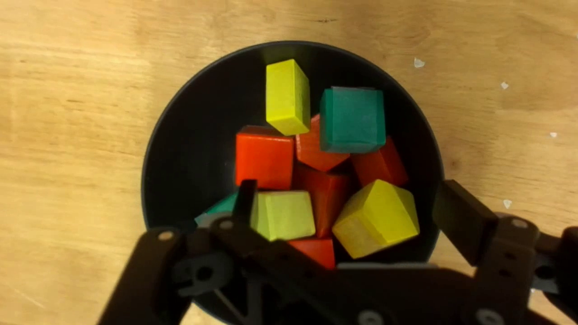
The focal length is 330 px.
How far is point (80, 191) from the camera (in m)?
0.262
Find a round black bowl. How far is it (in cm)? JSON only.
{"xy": [189, 158], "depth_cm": 22.0}
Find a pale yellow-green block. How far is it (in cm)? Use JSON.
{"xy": [289, 216], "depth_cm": 20.6}
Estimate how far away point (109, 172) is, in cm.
25.9
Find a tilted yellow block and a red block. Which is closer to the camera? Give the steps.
Tilted yellow block: pixel (379, 214), depth ≈ 19.5 cm
Red block: pixel (264, 160), depth ≈ 21.6 cm
Comparison: 19.5 < 21.6
Closer: tilted yellow block
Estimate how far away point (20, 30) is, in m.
0.247
